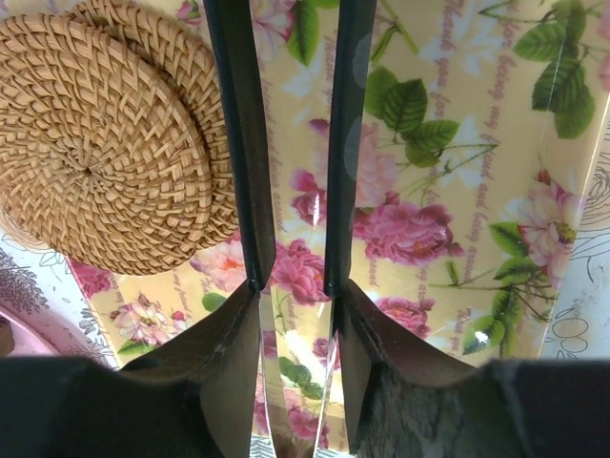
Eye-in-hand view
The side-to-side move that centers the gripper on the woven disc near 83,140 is 8 cm to the left.
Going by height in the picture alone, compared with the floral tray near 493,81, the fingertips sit lower.
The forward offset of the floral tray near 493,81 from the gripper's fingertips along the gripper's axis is 3 cm.
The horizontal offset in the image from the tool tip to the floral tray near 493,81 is 6 cm to the right.
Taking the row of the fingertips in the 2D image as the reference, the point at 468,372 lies below it.
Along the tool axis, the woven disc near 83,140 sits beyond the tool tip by 4 cm.
